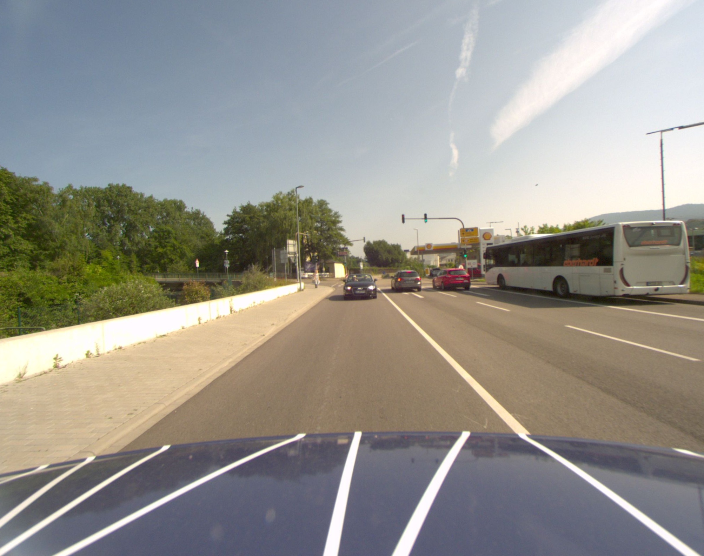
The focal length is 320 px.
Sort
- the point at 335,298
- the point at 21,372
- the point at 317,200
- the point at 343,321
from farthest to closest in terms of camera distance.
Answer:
the point at 317,200 > the point at 335,298 > the point at 343,321 > the point at 21,372

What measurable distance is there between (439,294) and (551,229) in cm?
2770

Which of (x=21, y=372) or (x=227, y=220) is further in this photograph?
(x=227, y=220)

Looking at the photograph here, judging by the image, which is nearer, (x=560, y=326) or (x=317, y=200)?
(x=560, y=326)

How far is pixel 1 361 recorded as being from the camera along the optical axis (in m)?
4.71

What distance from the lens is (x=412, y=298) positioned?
17.2 m

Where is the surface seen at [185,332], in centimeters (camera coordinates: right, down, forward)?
(-463, 151, 901)

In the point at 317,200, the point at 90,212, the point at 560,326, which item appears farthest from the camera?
the point at 317,200

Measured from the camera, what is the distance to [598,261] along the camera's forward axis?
11.9 meters

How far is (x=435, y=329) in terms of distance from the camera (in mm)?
8536

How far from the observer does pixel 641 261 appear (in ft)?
35.7

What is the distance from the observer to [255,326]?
31.5ft

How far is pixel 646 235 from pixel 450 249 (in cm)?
5226

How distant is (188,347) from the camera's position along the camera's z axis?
7309 millimetres

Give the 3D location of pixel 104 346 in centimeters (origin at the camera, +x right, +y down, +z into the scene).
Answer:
(-485, 133, 639)

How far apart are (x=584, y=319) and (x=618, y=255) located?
11.9ft

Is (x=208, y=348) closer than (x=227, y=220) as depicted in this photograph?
Yes

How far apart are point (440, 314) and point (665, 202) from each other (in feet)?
72.6

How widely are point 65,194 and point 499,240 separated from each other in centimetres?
5967

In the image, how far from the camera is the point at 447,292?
20.2 meters

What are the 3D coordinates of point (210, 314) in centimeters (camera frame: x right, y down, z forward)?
(-452, 117, 1035)

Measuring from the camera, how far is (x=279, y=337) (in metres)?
8.32

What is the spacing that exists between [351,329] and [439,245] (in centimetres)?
4794
